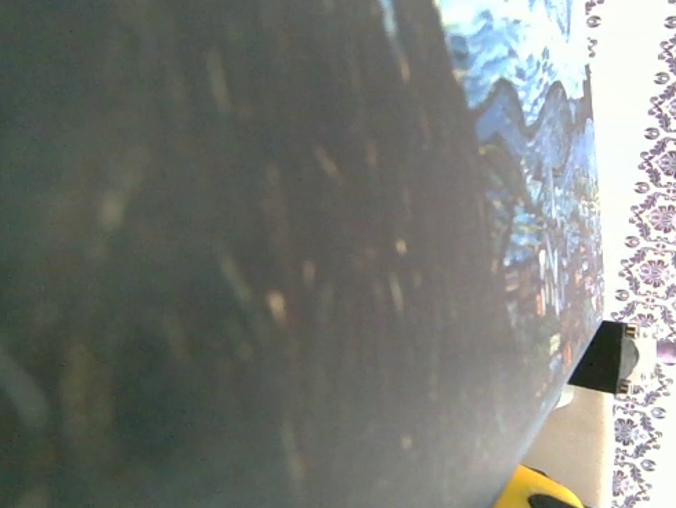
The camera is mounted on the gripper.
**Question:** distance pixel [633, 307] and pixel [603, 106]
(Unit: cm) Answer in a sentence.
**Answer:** The straight-line distance between pixel [633, 307] and pixel [603, 106] is 22.4 centimeters.

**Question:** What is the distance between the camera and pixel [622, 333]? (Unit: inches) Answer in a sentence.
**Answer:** Pixel [622, 333] has a depth from the camera of 6.8 inches.

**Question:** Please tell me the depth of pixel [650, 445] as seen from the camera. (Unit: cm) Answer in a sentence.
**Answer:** The camera is separated from pixel [650, 445] by 60.2 centimeters.

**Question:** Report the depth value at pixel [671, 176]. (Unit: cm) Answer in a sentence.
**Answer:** Measured from the camera, pixel [671, 176] is 58.5 centimeters away.

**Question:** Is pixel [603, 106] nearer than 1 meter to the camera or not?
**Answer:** Yes.

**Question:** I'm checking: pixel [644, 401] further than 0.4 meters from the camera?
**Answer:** Yes.

